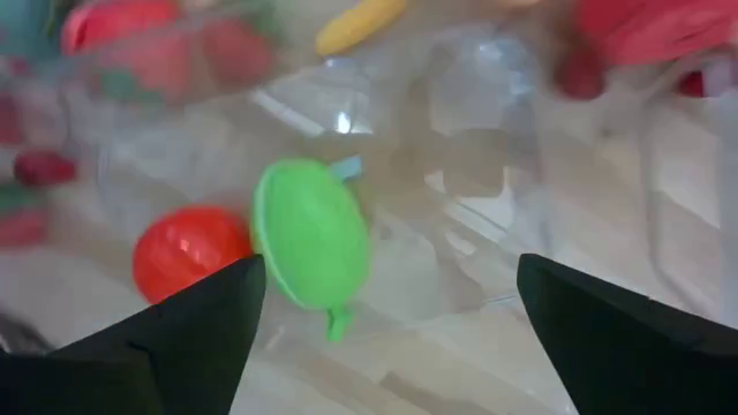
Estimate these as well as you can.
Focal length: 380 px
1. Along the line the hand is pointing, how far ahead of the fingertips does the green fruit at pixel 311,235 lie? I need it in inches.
2.0in
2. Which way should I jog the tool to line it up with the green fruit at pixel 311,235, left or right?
left
